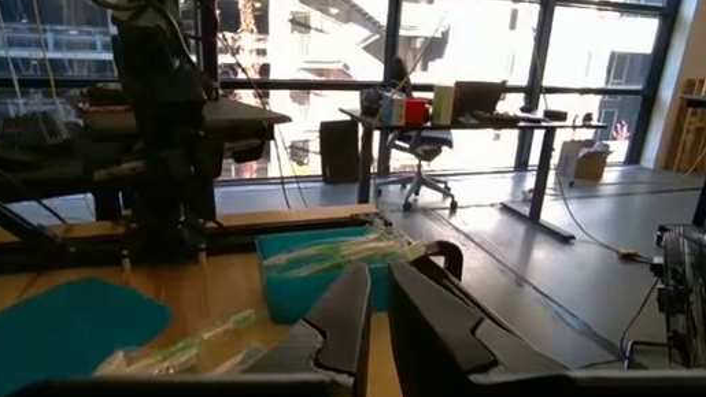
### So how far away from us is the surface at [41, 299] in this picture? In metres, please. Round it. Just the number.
0.5

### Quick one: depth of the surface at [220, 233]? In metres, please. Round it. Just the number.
0.7

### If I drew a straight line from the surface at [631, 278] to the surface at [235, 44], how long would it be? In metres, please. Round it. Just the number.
3.1

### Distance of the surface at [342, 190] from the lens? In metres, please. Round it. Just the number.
3.6

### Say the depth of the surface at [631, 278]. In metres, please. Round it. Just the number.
2.5

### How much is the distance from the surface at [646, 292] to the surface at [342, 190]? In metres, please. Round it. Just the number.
2.2

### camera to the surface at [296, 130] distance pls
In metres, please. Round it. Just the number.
3.7

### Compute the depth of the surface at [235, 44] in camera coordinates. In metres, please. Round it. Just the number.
3.4

